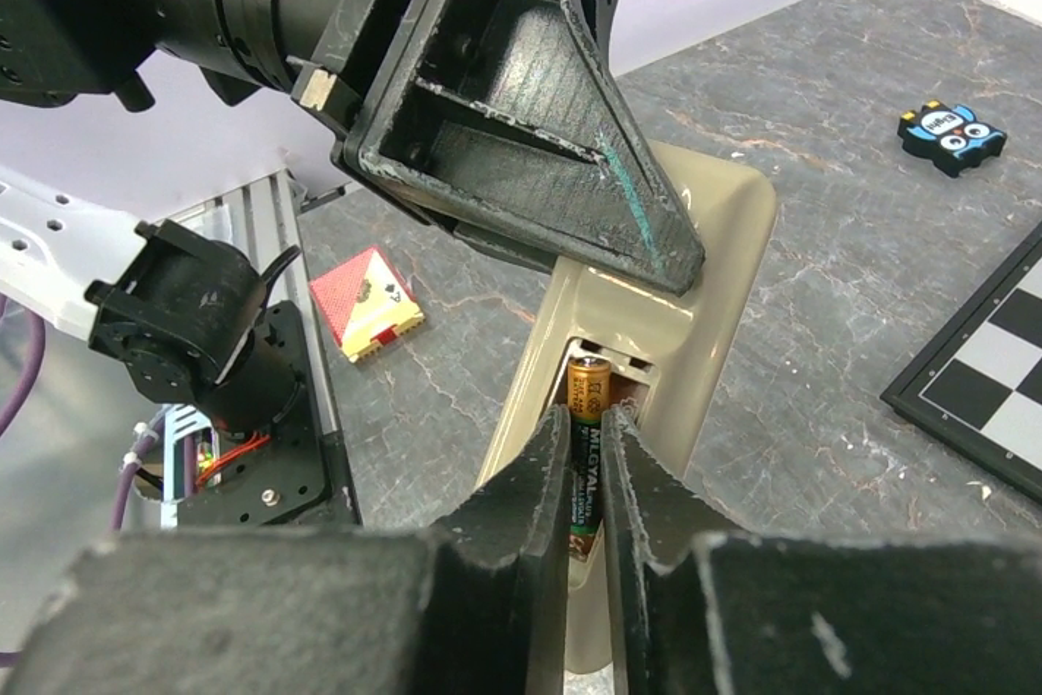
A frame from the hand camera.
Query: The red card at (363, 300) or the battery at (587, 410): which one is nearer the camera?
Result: The battery
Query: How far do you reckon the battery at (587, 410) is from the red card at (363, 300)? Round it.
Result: 40 cm
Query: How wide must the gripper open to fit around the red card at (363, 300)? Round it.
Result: 7 cm
